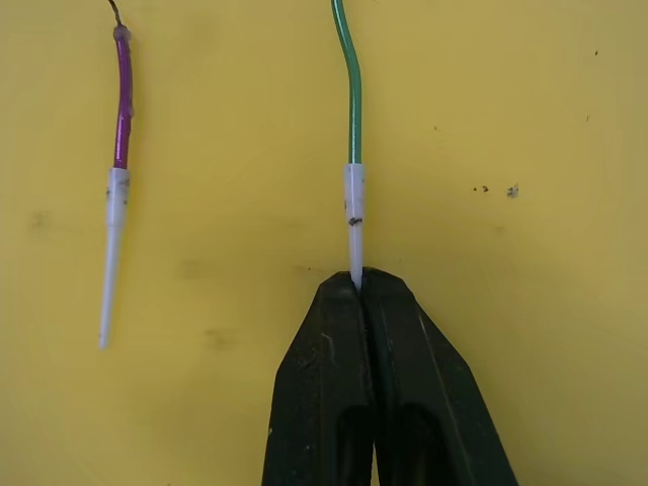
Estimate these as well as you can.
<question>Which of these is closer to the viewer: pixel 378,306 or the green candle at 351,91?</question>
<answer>pixel 378,306</answer>
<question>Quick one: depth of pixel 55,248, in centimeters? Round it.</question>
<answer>10</answer>
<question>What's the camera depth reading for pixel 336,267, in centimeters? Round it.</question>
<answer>10</answer>
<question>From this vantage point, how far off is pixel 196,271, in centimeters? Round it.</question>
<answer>10</answer>
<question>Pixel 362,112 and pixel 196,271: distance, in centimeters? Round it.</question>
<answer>6</answer>
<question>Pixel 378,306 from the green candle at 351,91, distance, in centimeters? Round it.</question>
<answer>6</answer>
